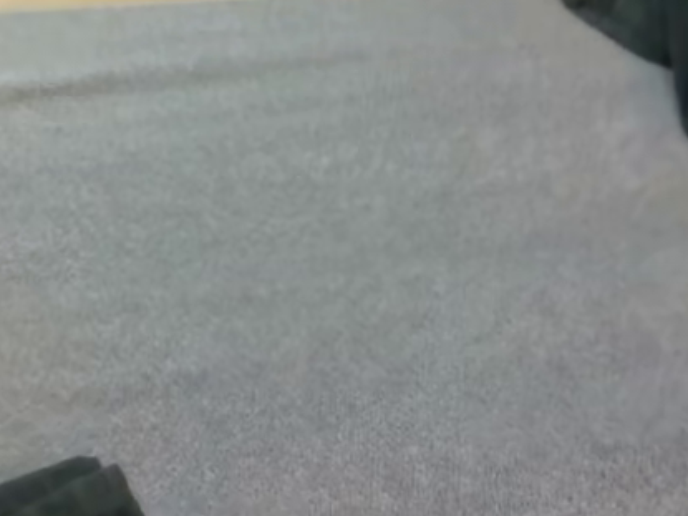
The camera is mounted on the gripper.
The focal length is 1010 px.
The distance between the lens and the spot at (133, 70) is 16.1 in.
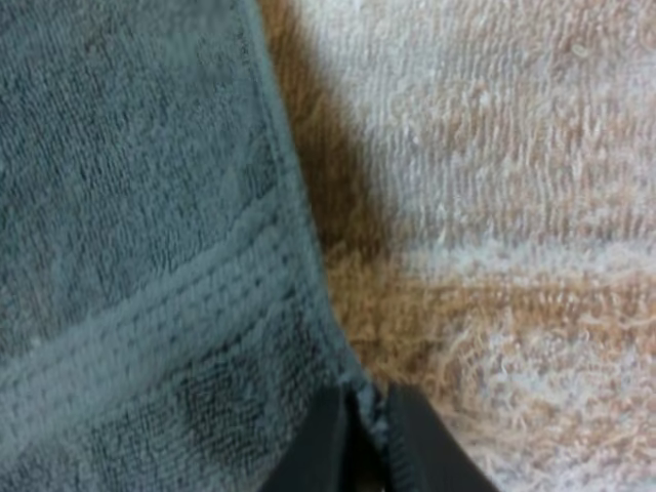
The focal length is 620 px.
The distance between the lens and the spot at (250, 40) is 6.0 in.
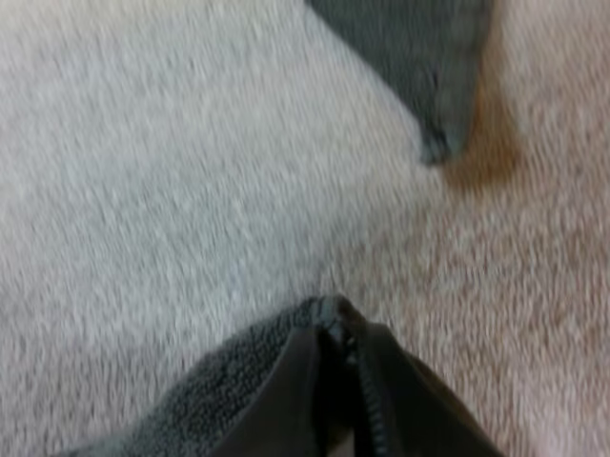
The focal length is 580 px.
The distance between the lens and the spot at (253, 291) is 10.0 in.
